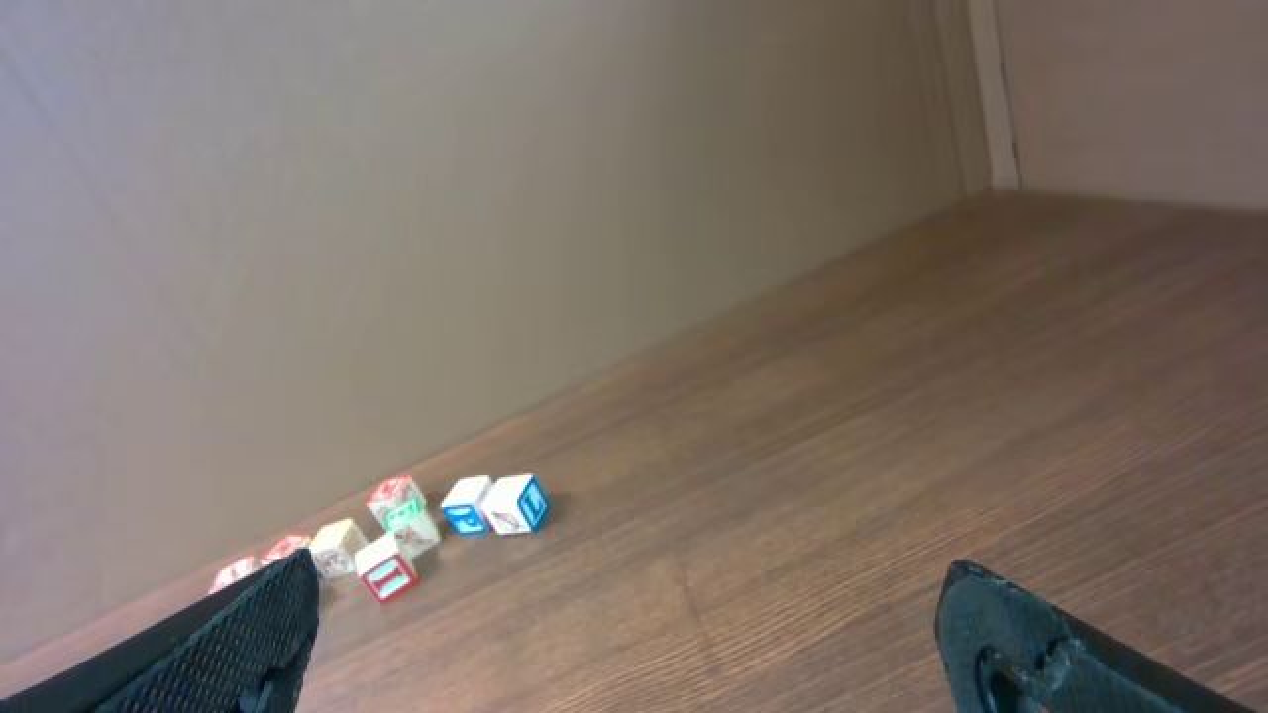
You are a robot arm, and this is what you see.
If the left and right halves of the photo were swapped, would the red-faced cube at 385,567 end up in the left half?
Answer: No.
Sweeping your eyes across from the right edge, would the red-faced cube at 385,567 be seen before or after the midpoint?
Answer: After.
